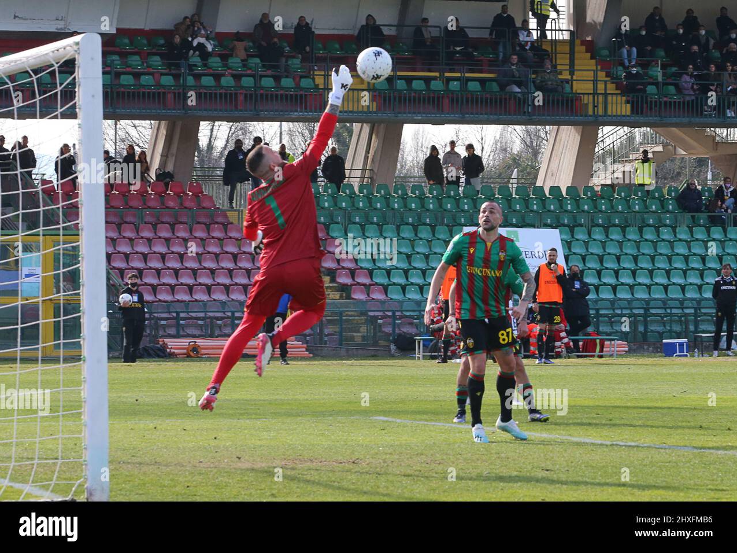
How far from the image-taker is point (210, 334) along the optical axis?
24.8 metres

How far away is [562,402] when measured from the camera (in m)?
13.2

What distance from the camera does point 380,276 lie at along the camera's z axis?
28266mm

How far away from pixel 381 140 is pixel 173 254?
9.11 m

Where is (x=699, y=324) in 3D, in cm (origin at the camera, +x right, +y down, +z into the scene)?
(808, 116, 2752)

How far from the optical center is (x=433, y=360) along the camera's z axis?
77.8ft

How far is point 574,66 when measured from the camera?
1372 inches

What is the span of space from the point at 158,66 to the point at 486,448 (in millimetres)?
23918

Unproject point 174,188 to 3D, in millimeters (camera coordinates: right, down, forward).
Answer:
(-5107, -2318, 29645)

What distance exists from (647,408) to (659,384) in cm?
409

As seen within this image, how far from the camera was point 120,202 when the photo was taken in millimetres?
28267

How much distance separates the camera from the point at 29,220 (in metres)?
24.4

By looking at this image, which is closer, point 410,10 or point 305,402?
point 305,402

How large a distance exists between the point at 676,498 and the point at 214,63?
2624cm

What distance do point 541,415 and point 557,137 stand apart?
26.1m

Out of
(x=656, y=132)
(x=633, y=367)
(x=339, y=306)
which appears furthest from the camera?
(x=656, y=132)

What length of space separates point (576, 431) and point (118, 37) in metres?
25.0

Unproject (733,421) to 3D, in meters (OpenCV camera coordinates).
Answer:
(3.52, 1.40, 10.90)

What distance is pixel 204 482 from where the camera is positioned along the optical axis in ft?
22.6

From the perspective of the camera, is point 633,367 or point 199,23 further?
point 199,23

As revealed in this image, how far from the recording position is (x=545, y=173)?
3679cm
